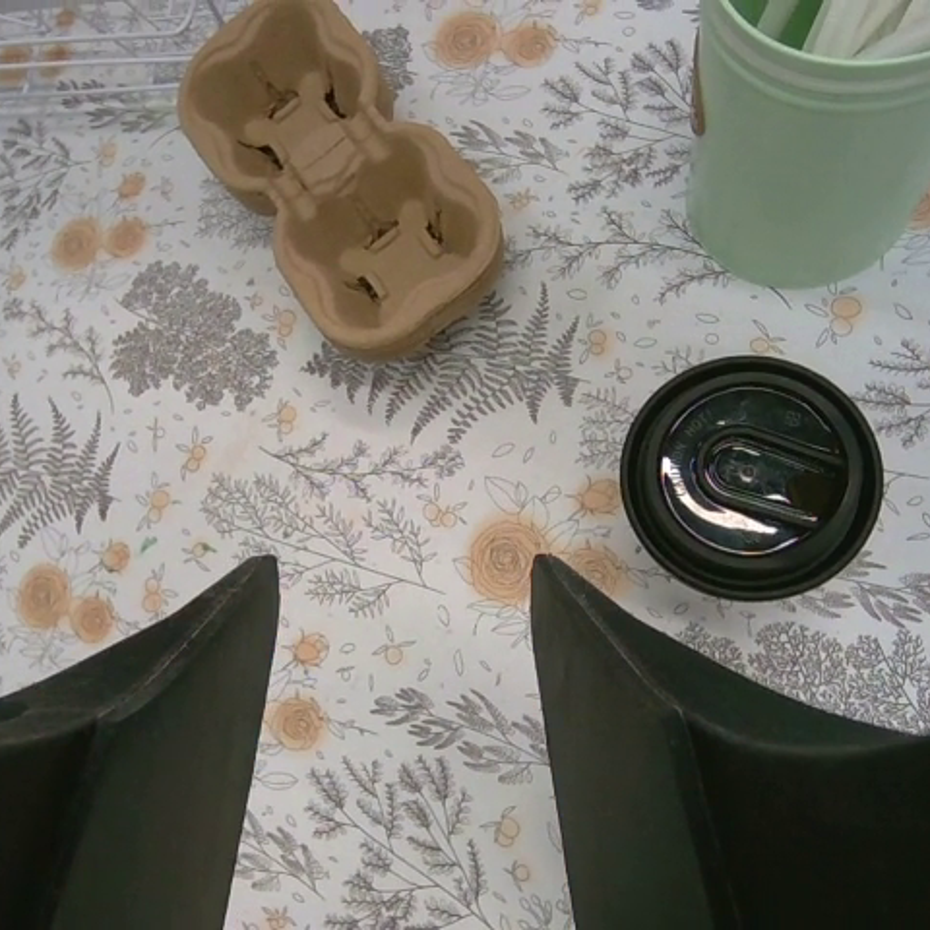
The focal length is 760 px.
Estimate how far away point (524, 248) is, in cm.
41.8
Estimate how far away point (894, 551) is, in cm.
33.6
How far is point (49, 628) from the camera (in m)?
0.462
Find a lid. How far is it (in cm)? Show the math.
Pixel: (750, 465)
Endpoints: (752, 357), (752, 599)
Size in the image = 599 - 357 = 242 px
Real size ≈ 8.8 cm
Distance from the camera = focal length × real size / size in the image = 760 × 8.8 / 242 = 27.6 cm
